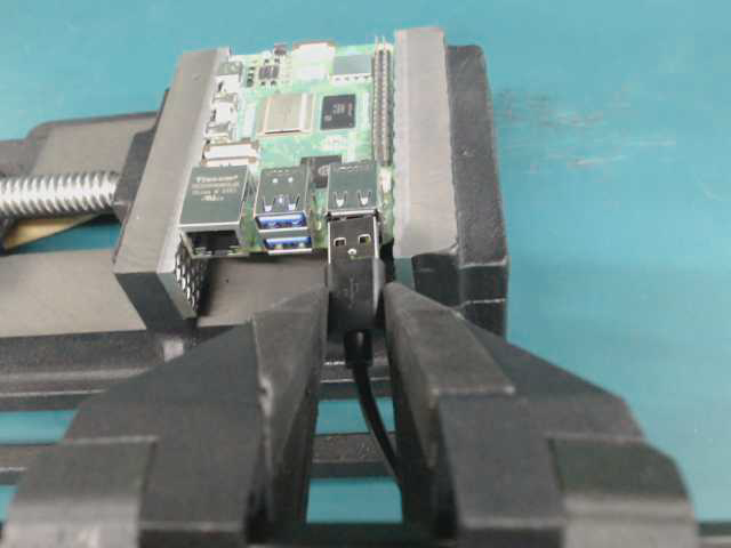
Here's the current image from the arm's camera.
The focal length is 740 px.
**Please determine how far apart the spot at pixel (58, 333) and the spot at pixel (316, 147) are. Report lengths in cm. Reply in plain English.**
Best guess: 10.0 centimetres.

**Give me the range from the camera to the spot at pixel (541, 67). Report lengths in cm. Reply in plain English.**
It's roughly 34.5 centimetres from the lens.

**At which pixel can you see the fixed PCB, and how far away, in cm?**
(299, 114), 24.2 centimetres

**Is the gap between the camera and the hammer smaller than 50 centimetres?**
The camera can't see the hammer from here.

